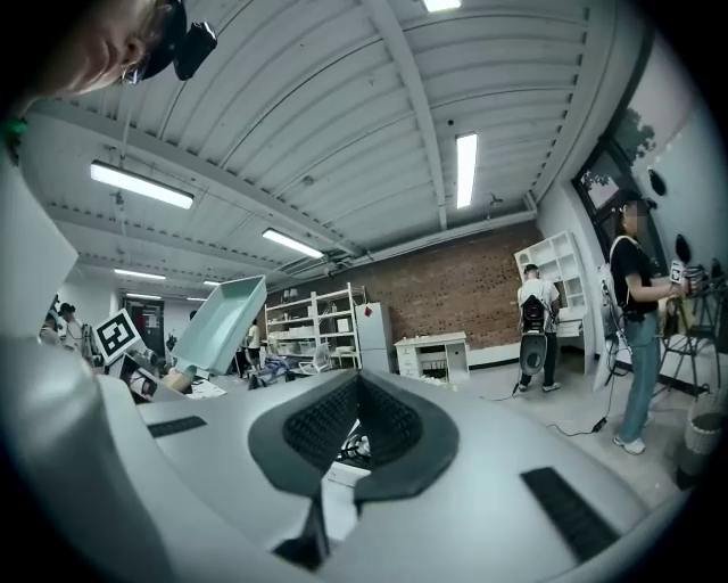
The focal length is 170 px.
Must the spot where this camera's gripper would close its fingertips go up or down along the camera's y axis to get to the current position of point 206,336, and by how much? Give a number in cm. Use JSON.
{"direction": "down", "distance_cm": 5.9}

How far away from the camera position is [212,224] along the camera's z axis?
2203 mm

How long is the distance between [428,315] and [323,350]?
7.405 ft

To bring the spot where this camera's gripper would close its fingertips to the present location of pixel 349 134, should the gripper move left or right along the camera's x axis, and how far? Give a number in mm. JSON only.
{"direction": "left", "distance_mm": 102}

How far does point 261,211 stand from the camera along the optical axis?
2242mm

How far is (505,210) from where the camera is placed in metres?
2.750

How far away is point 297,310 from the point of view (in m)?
4.738

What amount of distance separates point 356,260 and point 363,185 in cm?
190.4

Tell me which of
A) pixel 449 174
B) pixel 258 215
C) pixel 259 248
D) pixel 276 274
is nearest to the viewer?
pixel 449 174

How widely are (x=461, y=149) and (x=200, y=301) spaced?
24.516 feet

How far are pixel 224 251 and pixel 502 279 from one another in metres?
5.616

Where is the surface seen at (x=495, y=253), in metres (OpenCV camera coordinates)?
(2.631, -0.662, 2.828)

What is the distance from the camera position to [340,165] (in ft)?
5.705

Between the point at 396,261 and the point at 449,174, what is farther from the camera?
the point at 396,261

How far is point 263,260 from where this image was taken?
3.862m

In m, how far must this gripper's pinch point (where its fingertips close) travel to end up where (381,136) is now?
2.059

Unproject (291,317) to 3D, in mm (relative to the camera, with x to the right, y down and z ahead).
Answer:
(-1972, 855, 4666)

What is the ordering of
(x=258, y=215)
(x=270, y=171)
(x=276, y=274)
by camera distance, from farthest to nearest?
1. (x=276, y=274)
2. (x=258, y=215)
3. (x=270, y=171)

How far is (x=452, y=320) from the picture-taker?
3091 millimetres

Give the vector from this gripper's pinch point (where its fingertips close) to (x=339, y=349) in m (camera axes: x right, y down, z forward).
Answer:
(-0.444, 1.252, 3.382)

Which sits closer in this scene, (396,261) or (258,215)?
(258,215)

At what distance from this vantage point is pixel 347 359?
3.453 metres

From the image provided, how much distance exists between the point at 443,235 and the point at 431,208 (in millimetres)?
556

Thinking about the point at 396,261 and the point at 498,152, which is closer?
the point at 498,152

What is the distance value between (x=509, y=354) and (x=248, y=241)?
5.403 metres

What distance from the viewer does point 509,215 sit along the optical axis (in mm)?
2406

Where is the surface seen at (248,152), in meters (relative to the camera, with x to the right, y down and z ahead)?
(-1.146, -1.380, 1.293)
